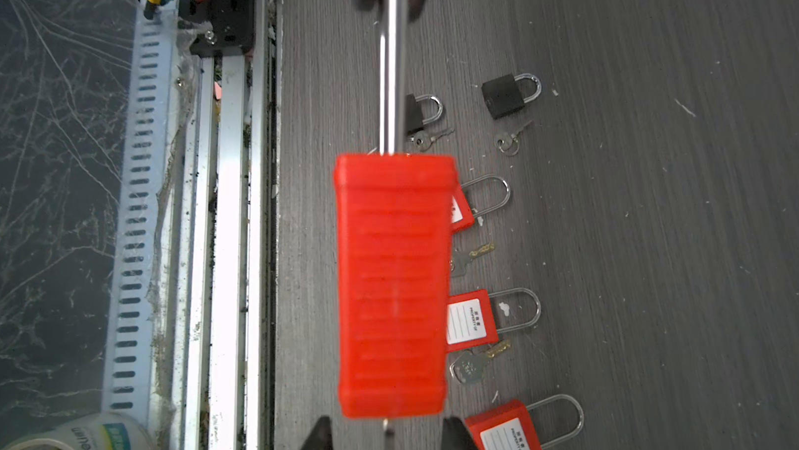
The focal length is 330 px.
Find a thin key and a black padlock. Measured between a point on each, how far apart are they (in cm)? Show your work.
Thin key: at (469, 366), depth ~ 26.8 cm
Black padlock: at (506, 101), depth ~ 29.9 cm
Offset in the image plane ~ 21.5 cm
Depth offset = 29.9 - 26.8 = 3.1 cm
Total distance = sqrt(offset in the image plane**2 + depth offset**2) = sqrt(21.5**2 + 3.1**2) = 21.7 cm
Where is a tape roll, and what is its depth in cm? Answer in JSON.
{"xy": [105, 442], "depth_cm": 23.2}
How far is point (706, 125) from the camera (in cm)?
30.0
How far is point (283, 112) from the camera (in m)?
0.316
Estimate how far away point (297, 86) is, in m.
0.321
